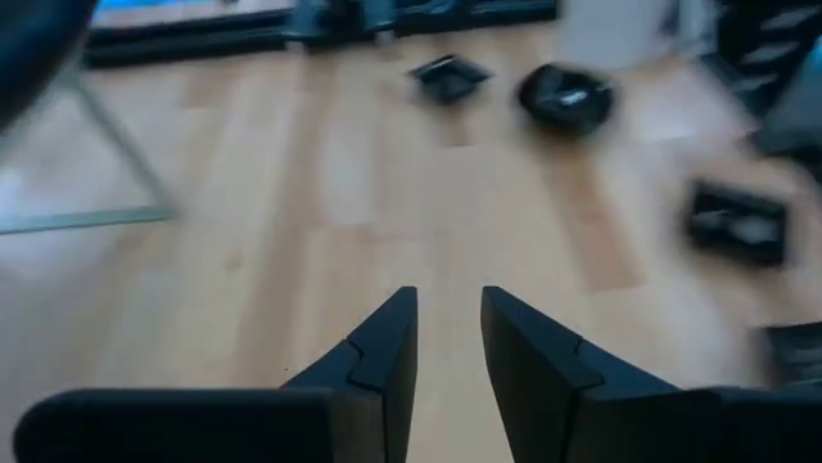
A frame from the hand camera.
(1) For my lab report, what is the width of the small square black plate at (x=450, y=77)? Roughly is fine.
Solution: 6 cm
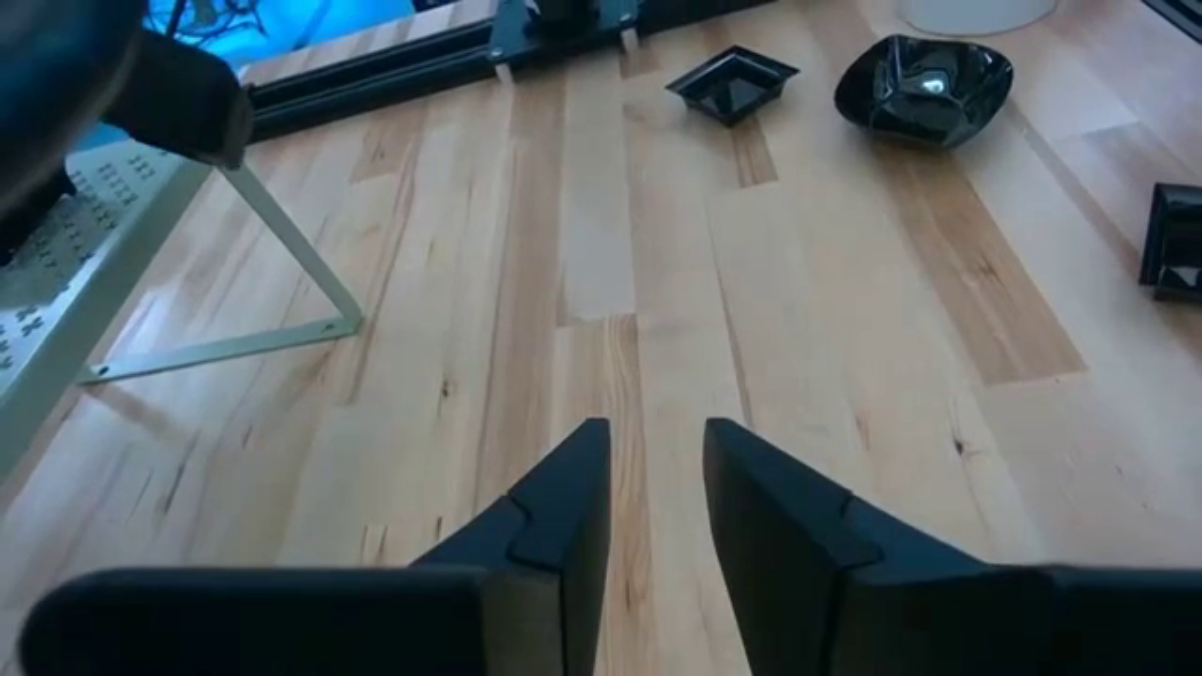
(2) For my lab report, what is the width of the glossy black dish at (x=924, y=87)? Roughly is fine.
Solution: 8 cm
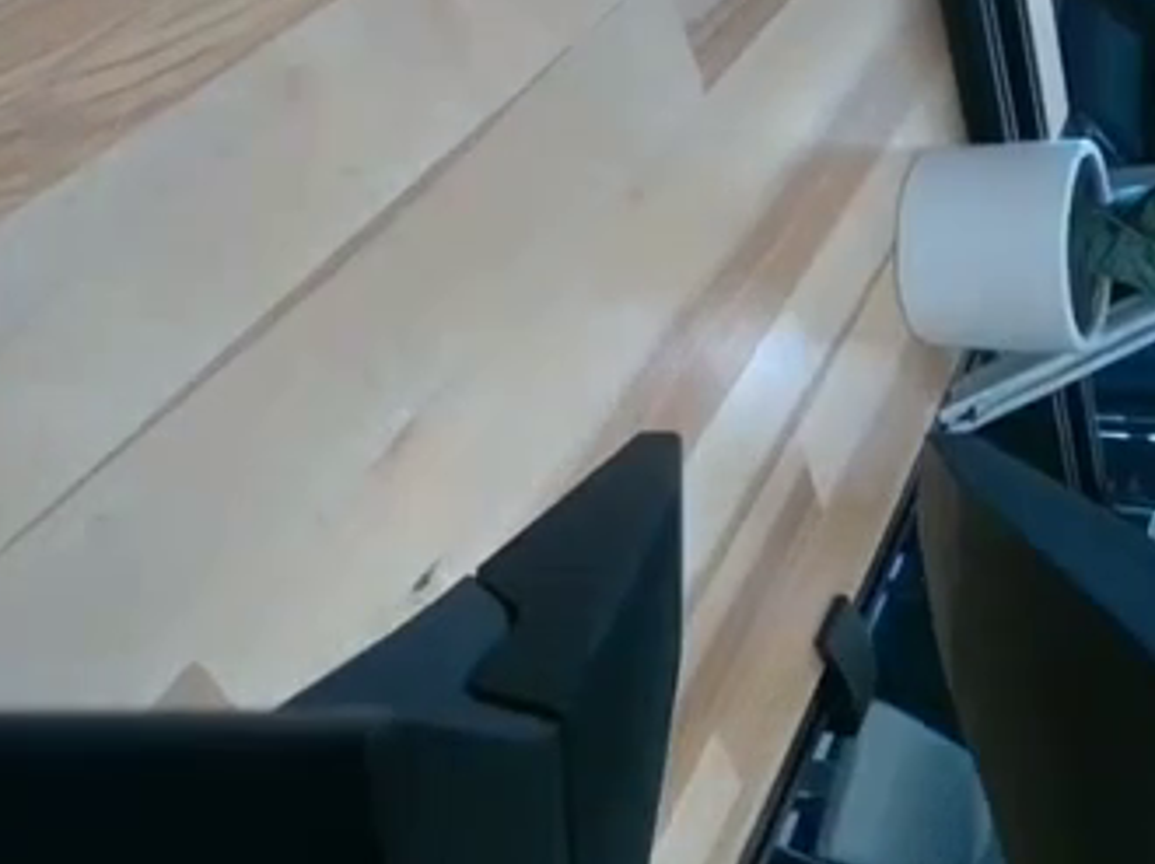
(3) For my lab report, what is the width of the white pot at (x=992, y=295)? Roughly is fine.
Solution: 7 cm
